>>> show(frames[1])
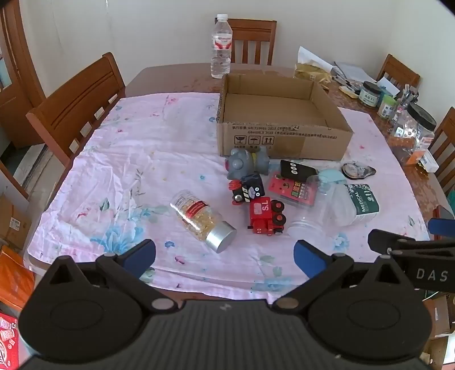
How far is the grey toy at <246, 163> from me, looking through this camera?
0.333 m.
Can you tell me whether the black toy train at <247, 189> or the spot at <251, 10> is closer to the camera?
The black toy train at <247, 189>.
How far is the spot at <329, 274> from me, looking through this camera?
0.073 m.
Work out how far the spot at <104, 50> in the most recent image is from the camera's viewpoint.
1.116 m.
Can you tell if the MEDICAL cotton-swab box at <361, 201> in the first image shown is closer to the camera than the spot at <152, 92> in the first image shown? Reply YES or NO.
YES.
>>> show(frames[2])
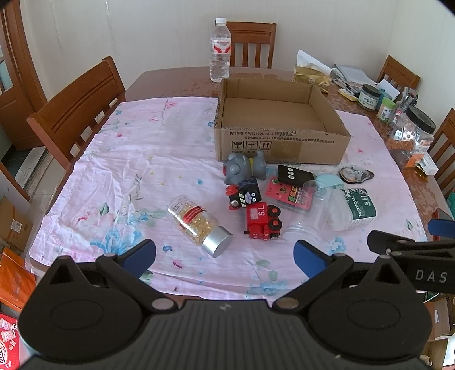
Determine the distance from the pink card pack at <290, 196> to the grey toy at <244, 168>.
0.088 m.
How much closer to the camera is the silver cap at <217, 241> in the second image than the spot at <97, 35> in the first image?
0.746 m.
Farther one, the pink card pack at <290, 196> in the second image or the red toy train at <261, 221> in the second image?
The pink card pack.
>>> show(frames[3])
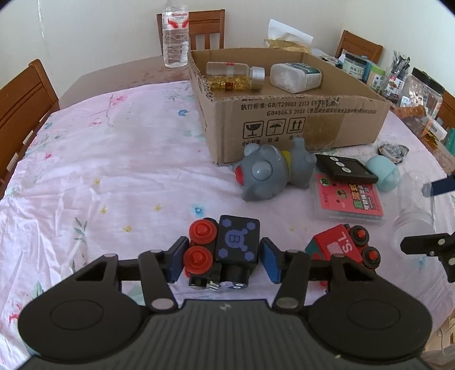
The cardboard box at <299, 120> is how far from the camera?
0.196 m.
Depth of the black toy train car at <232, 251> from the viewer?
0.129 m.
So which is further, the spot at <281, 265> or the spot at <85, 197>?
The spot at <85, 197>.
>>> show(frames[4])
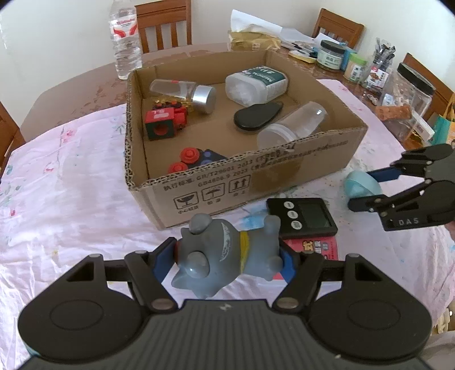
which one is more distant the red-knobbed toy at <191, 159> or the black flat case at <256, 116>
The black flat case.
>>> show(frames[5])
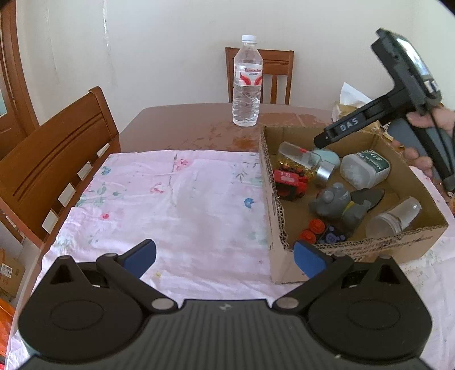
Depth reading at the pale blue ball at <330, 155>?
0.338 m.
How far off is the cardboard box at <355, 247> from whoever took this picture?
0.163 m.
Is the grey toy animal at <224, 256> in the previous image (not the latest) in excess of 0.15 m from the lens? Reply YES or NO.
NO.
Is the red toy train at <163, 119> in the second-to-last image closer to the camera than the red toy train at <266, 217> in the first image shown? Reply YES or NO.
YES.
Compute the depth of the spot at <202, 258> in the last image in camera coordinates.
0.239 m.
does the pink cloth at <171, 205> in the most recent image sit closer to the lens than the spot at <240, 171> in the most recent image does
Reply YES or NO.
YES.
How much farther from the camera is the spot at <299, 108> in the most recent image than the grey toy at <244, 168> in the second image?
0.261 m.
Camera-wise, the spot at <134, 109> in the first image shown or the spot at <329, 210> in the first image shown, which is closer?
The spot at <329, 210> in the first image shown.
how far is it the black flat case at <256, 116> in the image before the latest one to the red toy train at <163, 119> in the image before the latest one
0.117 m.
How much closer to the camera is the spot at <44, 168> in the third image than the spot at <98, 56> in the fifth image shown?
0.765 m.
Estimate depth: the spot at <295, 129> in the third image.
0.205 m.
